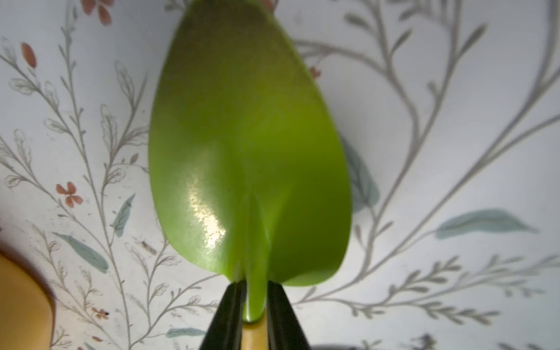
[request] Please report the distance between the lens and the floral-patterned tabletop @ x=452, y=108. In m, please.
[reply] Maybe 0.068 m.
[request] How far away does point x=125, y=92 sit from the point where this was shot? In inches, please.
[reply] 3.0 in or so.
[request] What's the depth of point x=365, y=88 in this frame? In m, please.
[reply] The camera is 0.068 m from point x=365, y=88.
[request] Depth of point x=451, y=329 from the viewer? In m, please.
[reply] It's 0.104 m away.
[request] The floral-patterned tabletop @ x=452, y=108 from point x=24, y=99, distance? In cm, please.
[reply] That's roughly 15.4 cm.
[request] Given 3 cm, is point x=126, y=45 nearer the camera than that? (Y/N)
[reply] N
